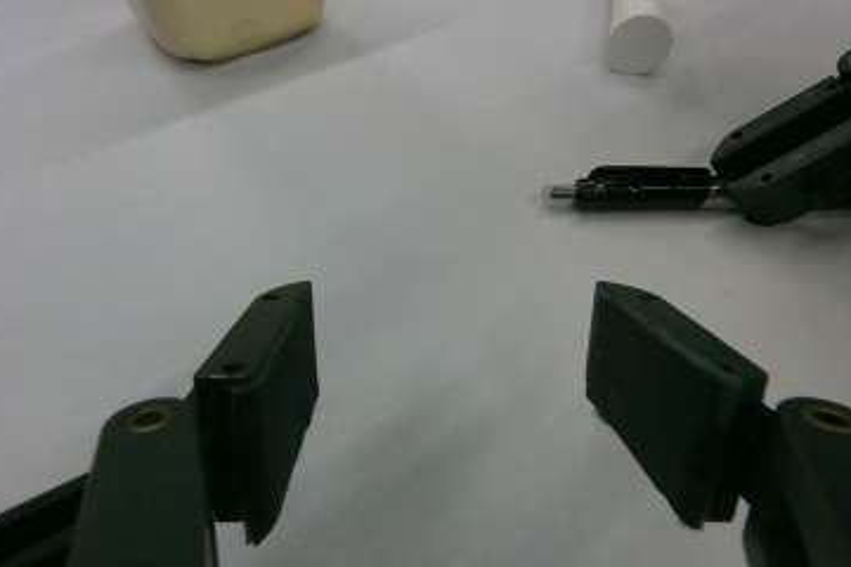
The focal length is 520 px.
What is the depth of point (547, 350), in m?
0.15
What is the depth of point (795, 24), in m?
0.27
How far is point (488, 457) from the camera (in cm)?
12.8
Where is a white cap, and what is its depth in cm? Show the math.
Location: (639, 43)
Endpoints: (608, 37), (672, 37)
Apparent span = 672 - 608 = 64 px
True span: about 2.6 cm
Depth = focal length * true span / apparent span = 520 * 2.6 / 64 = 21.1 cm
